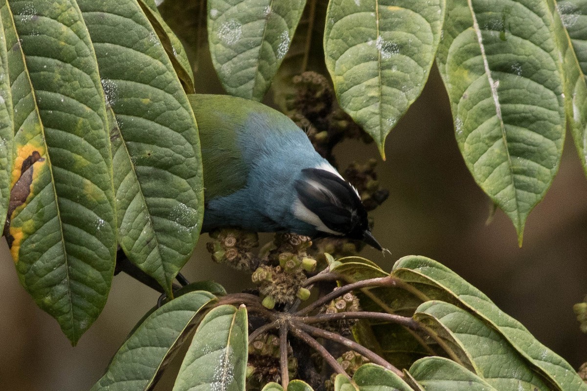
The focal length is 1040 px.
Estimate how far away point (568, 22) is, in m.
0.428
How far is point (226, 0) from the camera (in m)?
0.415
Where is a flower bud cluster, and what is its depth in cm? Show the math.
Pixel: (320, 114)
Opposite edges: (294, 76), (339, 141)
Apparent size = sqrt((339 - 294)^2 + (141 - 76)^2) = 79 px
Real size ≈ 3.8 cm
Depth = focal length * real size / apparent size = 1040 * 3.8 / 79 = 50.0 cm
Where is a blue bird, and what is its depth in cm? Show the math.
Pixel: (270, 175)
Opposite edges: (189, 96), (381, 249)
Apparent size = sqrt((381 - 189)^2 + (249 - 96)^2) = 246 px
Real size ≈ 12.6 cm
Depth = focal length * real size / apparent size = 1040 * 12.6 / 246 = 53.3 cm
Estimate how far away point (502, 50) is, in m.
0.414
